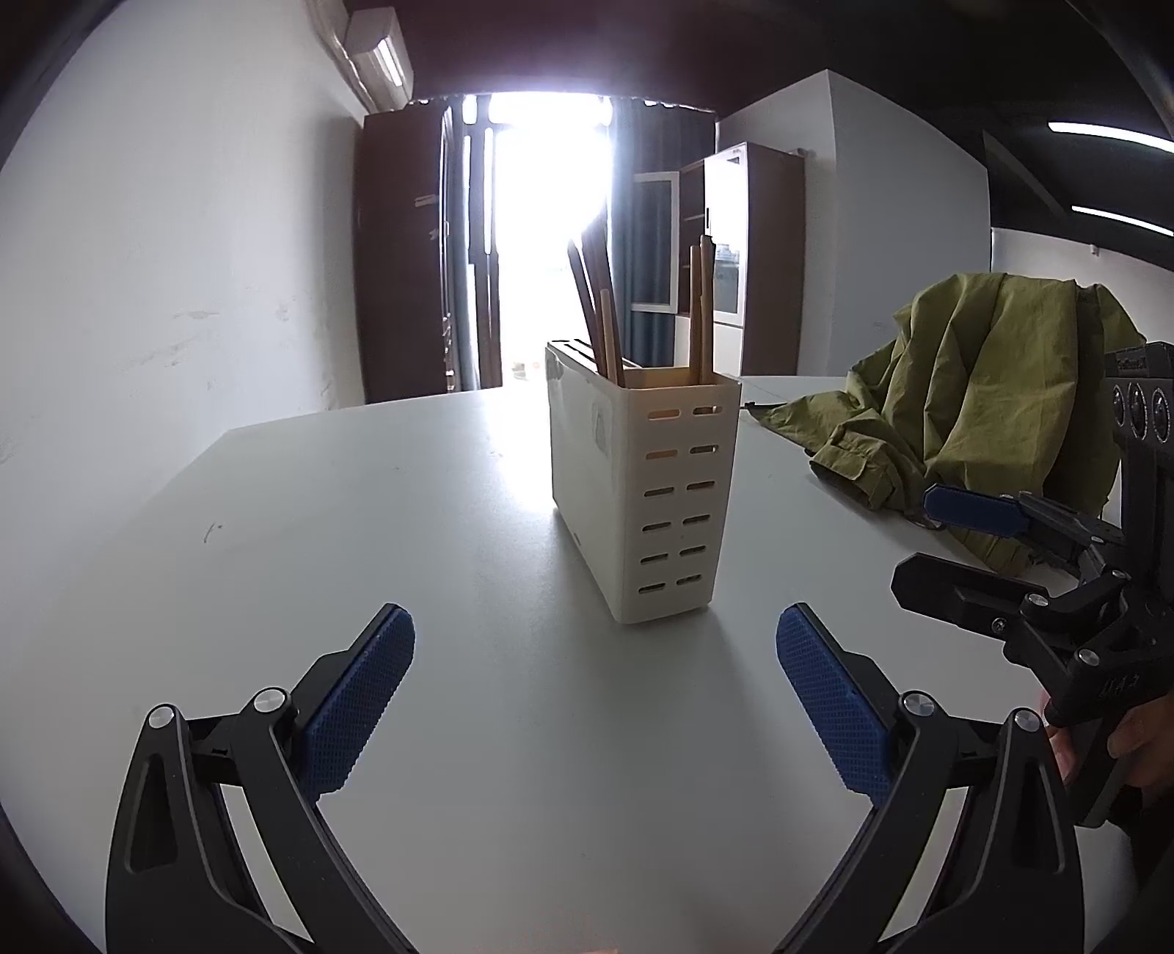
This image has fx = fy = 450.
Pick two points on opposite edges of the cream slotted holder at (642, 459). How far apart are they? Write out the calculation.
Real span ≈ 16.7 cm
Opposite edges: (615, 618), (644, 369)
Apparent span = sqrt((644 - 615)^2 + (618 - 369)^2) = 251 px
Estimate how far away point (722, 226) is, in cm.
226.4
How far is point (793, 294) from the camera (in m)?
2.25
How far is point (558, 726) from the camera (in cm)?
22.8
